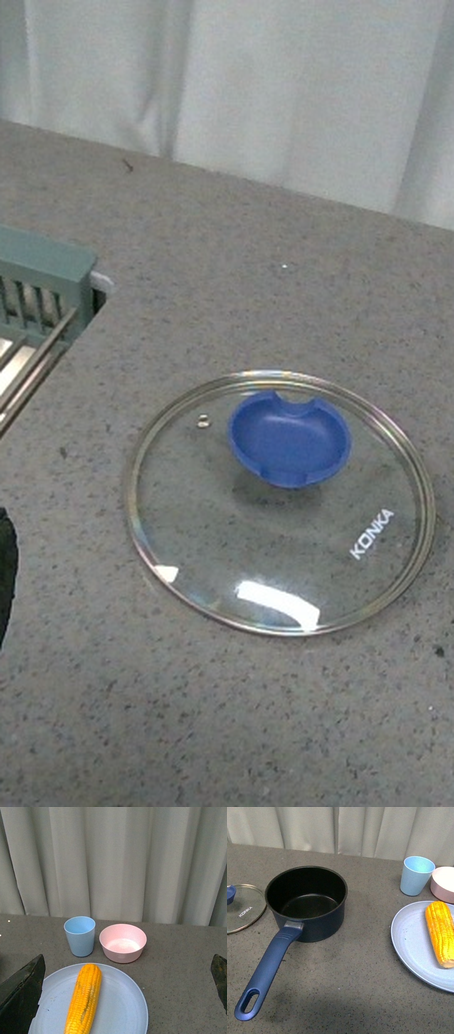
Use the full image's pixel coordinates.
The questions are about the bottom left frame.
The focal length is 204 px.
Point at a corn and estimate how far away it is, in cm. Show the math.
Location: (83, 998)
Endpoints: (72, 996), (97, 1003)
Apparent size = √((97 - 72)² + (1003 - 996)²) = 26 px
True size ≈ 4.8 cm
Depth = focal length · true size / apparent size = 204 · 4.8 / 26 = 37.7 cm
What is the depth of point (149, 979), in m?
0.45
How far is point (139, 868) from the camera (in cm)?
58.0
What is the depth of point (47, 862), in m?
0.60
